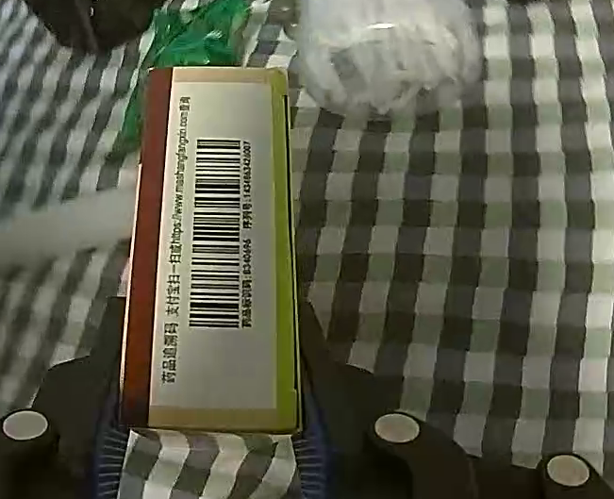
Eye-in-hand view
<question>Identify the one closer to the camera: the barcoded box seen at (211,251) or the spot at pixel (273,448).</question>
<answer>The barcoded box seen at (211,251).</answer>
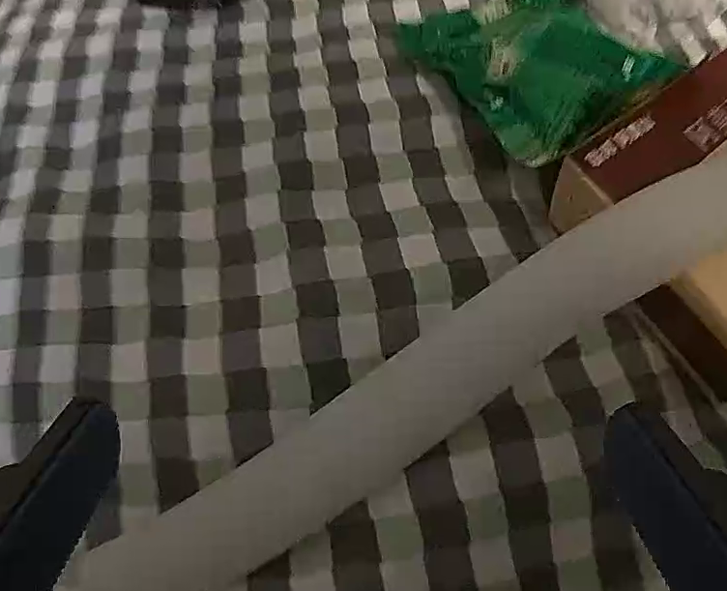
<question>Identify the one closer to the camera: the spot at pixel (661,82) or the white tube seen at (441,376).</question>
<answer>The white tube seen at (441,376).</answer>
